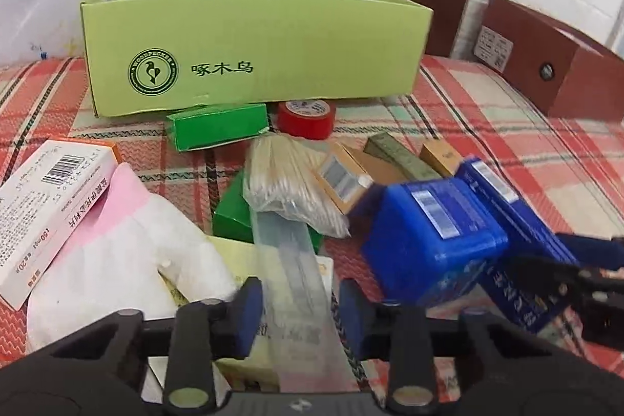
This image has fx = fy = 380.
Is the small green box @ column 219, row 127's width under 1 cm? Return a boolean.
False
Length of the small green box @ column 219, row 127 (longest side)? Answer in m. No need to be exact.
Around 0.06 m.
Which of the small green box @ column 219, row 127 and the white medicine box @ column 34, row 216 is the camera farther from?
The small green box.
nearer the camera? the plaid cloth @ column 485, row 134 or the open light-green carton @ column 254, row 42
The open light-green carton.
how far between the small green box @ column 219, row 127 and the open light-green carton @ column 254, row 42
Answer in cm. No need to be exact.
Around 8 cm.
